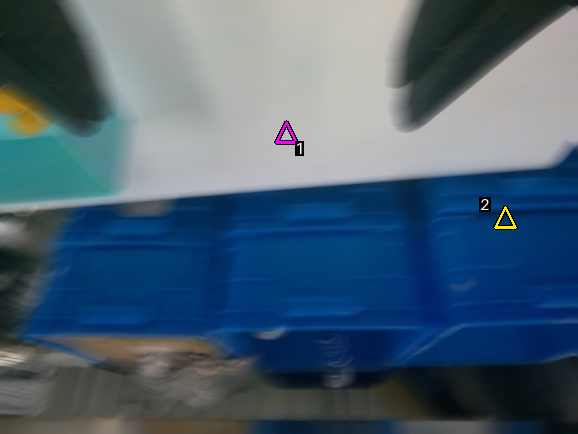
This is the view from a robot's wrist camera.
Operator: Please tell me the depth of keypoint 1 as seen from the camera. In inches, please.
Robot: 18.6 inches
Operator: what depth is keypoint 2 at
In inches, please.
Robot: 20.7 inches
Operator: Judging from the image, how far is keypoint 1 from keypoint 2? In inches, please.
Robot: 13.4 inches
